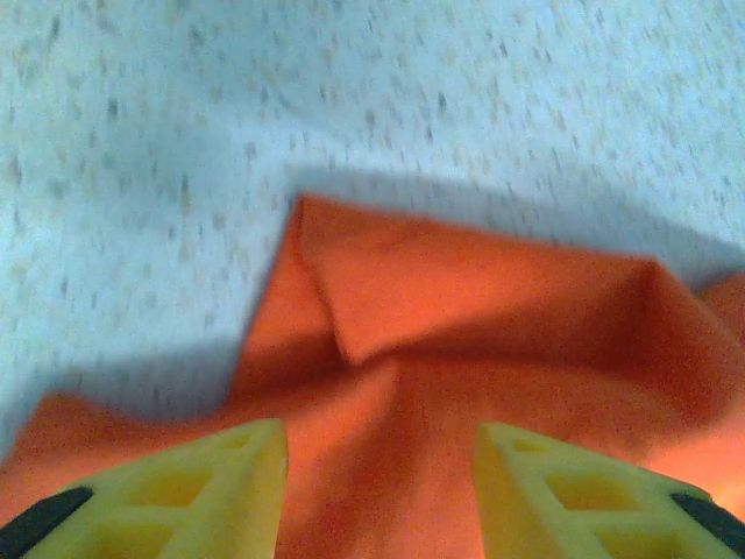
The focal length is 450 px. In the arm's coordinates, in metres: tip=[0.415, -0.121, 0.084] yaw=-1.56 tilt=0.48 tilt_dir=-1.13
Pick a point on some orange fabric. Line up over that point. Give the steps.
Orange fabric: pixel (404, 331)
Spot straight below the gripper: (294, 332)
Gap right in the picture: about 0.034 m
Gap up in the picture: about 0.000 m
Picture right, in the arm's axes = (cos(yaw), sin(yaw)) = (cos(-1.56), sin(-1.56)) = (0.011, -1.000)
Picture up, in the arm's axes = (-sin(yaw), cos(yaw)) = (1.000, 0.011)
Move = gap right * picture right + gap up * picture up = 0.034 * (0.011, -1.000) + 0.000 * (1.000, 0.011) = (0.000, -0.034) m
New position = tip + move = (0.415, -0.121) + (0.000, -0.034) = (0.415, -0.155) m
Distance to move = sqrt(0.000^2 + (-0.034)^2) = 0.034 m
Lined up before moving (within 0.02 m)? 0.034 >= 0.02, so no
